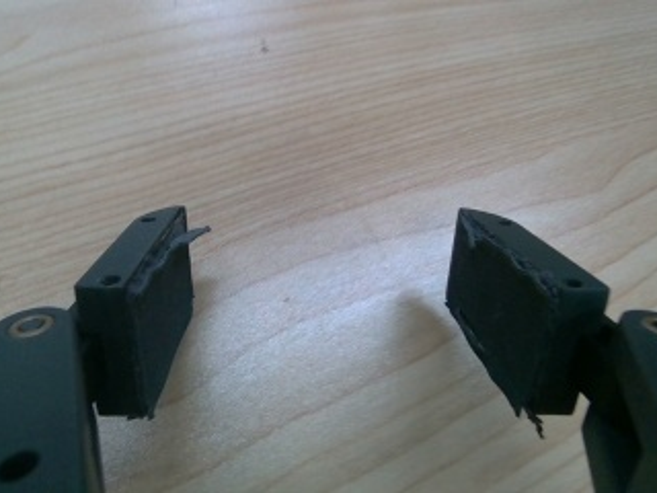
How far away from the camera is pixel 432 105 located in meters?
0.147

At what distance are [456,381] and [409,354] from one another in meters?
0.012

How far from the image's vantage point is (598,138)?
0.492 feet

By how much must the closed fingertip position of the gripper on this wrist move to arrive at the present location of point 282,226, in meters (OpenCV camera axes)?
(-0.009, -0.001, 0.010)

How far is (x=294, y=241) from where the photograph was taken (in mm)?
116

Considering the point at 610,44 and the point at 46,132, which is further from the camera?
the point at 610,44

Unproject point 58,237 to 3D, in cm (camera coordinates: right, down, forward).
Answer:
(-6.8, -0.2, 10.7)

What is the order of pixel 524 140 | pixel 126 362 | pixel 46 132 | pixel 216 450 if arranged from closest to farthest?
pixel 126 362 → pixel 216 450 → pixel 46 132 → pixel 524 140

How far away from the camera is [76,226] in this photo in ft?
0.357

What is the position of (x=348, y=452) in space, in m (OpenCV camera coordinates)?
(0.004, 0.044, 0.094)

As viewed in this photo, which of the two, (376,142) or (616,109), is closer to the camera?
(376,142)

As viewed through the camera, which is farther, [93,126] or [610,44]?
[610,44]

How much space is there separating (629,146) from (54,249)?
6.83 inches

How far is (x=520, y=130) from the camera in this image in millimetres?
147

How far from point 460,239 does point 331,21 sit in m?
0.106

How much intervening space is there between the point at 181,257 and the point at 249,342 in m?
0.028

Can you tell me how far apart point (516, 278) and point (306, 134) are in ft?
0.255

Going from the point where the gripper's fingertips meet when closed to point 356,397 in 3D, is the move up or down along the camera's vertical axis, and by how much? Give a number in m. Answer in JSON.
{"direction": "down", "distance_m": 0.038}

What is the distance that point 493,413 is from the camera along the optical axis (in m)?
0.103

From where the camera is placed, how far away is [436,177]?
13.3 cm

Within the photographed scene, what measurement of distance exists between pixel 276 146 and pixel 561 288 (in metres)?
0.086

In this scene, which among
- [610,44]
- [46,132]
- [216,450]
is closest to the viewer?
[216,450]

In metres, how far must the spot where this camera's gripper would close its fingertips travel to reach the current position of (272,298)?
0.020

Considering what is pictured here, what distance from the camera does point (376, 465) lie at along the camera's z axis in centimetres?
9.4

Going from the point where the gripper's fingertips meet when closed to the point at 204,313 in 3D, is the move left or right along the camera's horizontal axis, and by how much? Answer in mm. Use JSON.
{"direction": "left", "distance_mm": 26}

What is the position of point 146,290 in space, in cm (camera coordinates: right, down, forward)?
(-2.9, 0.7, 6.9)

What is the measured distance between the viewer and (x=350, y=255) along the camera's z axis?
0.117m
